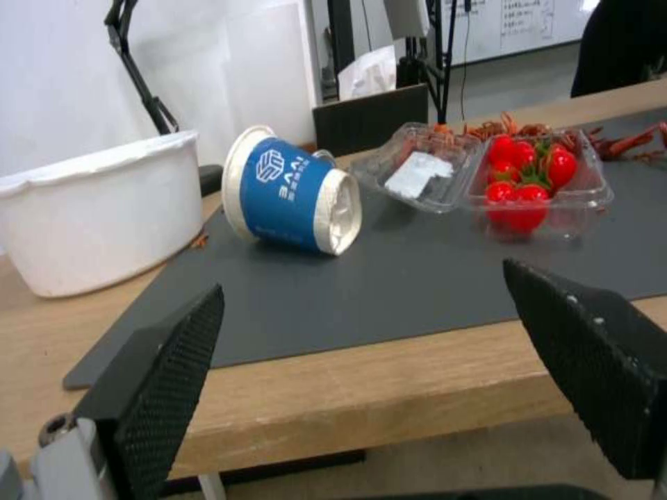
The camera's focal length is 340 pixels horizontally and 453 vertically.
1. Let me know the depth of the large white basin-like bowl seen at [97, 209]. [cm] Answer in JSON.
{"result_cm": 31.2}
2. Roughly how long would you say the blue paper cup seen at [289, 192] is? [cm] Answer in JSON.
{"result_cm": 13.0}
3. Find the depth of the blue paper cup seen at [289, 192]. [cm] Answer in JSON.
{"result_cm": 29.3}
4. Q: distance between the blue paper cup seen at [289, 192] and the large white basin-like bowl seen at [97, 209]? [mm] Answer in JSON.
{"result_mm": 182}
